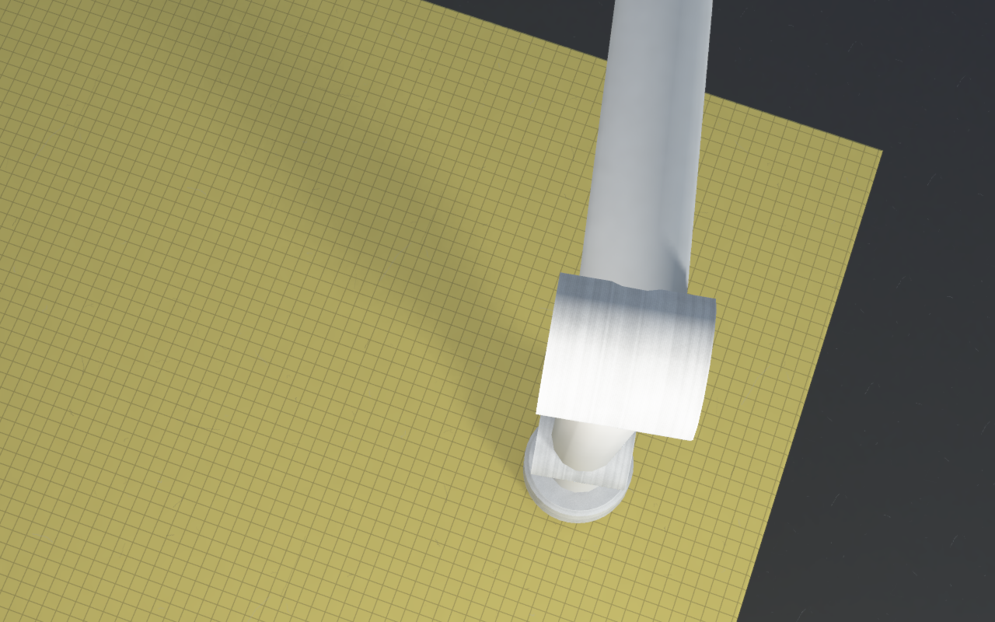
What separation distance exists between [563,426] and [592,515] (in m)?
0.371

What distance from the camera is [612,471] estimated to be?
55.07 inches

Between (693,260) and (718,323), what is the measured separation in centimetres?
6.3

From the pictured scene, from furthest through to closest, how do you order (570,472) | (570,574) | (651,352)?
(570,574) > (570,472) > (651,352)

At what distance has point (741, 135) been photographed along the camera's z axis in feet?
5.351

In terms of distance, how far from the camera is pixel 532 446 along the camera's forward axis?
1497 mm

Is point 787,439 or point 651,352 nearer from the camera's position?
point 651,352

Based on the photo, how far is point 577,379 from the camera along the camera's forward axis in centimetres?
83.3

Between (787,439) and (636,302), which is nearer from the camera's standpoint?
(636,302)

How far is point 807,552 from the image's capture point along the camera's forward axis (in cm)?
219.6

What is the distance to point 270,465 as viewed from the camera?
1.524 m

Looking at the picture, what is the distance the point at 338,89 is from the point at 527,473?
1.326 feet

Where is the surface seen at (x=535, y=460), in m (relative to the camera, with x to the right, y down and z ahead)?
(0.030, 0.117, 1.402)

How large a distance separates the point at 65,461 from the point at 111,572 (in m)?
0.105

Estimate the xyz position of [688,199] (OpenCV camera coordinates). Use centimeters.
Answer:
(9.6, -5.6, 90.2)

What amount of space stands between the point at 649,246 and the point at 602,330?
6.0cm

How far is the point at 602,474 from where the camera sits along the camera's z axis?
4.598 ft

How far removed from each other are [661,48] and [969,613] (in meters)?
1.418

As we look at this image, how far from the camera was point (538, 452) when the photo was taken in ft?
4.586

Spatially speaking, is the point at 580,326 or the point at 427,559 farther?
the point at 427,559

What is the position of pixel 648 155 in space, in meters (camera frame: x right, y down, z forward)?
(0.076, -0.078, 0.901)

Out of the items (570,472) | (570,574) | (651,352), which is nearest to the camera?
(651,352)

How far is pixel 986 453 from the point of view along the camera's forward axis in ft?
7.351
